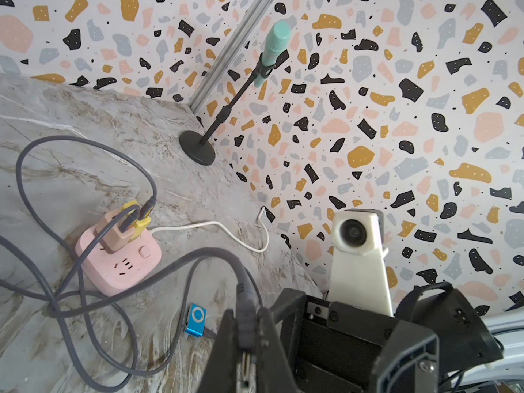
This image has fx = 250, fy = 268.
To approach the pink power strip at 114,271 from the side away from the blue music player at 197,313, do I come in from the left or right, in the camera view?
left
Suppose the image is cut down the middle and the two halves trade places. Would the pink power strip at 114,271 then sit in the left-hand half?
no
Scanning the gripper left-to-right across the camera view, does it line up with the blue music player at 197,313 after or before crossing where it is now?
before
